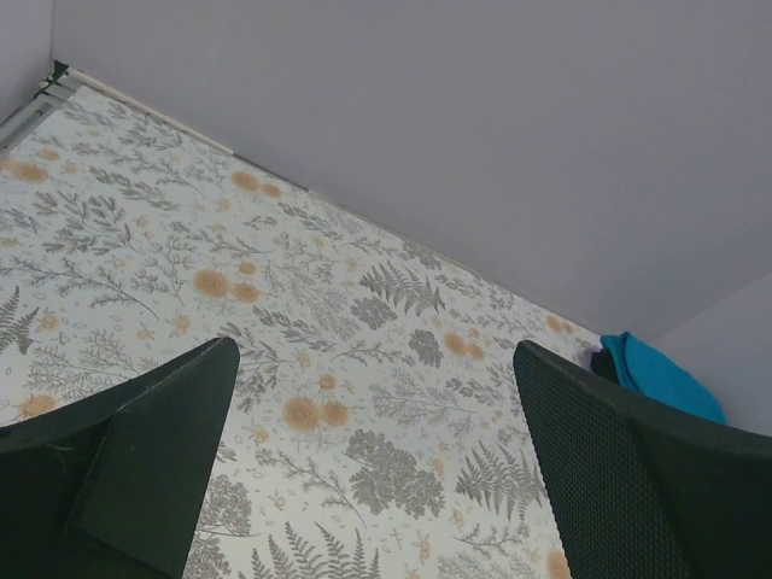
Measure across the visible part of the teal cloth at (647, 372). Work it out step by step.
Real size ≈ 24.2 cm
Endpoints: (603, 345), (726, 421)
Size in the image = √((726 - 603)² + (421 - 345)²) = 145 px
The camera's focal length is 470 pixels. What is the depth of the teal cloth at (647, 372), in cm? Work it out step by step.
Distance from the camera = focal length · real size / size in the image = 470 · 24.2 / 145 = 78.4 cm
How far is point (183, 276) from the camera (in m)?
0.528
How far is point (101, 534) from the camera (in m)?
0.079
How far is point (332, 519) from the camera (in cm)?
45.3
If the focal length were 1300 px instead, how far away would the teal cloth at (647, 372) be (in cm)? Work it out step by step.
Distance from the camera = focal length · real size / size in the image = 1300 · 24.2 / 145 = 217.0 cm
